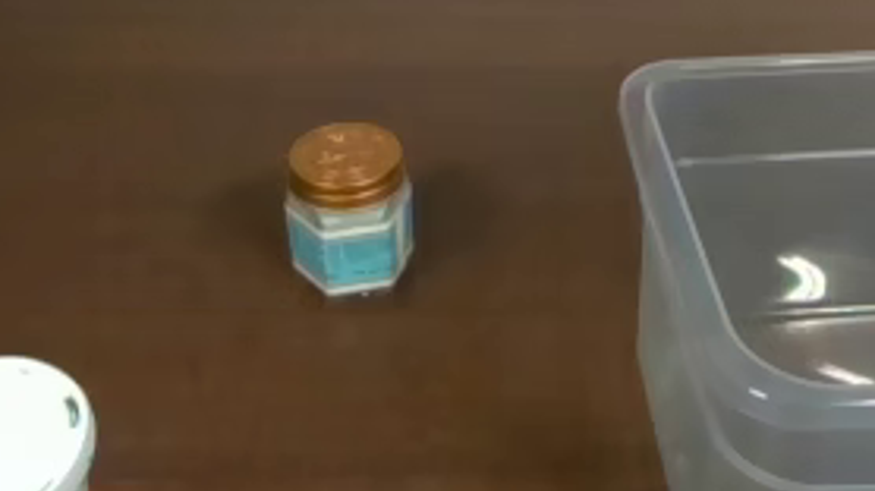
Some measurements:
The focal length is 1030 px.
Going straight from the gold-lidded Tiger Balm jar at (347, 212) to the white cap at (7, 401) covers 7 inches.
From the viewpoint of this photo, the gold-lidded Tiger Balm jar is 13 inches away.
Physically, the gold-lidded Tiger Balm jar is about 2 inches in length.
